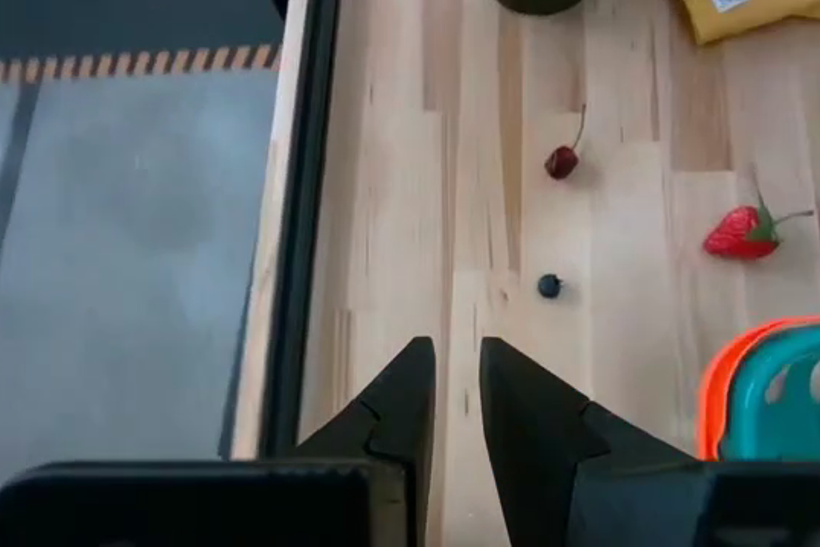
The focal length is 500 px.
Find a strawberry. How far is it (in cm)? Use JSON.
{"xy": [743, 239], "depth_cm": 27.9}
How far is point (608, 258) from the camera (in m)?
0.313
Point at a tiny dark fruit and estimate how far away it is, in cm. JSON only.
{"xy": [549, 282], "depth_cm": 30.7}
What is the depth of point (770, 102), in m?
0.318
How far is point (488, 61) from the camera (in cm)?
35.6
